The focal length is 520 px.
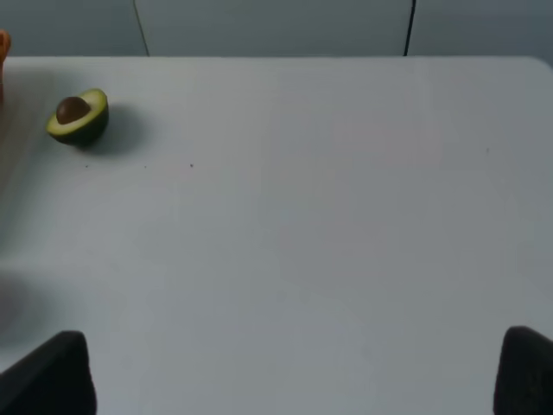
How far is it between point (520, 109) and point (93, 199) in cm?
47.2

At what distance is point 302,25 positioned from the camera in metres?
0.732

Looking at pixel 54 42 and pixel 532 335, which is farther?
pixel 54 42

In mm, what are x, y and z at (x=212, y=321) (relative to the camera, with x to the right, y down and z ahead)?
(-55, 94, 440)

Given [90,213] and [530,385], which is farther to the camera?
[90,213]

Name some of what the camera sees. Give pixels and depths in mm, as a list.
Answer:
- avocado [77, 118]: 547 mm

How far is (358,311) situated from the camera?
0.446m

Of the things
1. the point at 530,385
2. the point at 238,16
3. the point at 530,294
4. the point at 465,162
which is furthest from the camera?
the point at 238,16

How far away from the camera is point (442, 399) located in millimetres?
401

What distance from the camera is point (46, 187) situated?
527mm

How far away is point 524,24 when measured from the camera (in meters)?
0.700

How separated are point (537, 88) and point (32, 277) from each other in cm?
57.6

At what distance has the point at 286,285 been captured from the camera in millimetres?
461

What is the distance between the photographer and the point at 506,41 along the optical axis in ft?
2.360

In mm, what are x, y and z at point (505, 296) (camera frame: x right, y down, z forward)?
(195, 76, 455)

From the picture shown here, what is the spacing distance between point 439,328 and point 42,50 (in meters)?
0.700

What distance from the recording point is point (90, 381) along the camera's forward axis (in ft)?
0.382

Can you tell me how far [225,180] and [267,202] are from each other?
51 mm
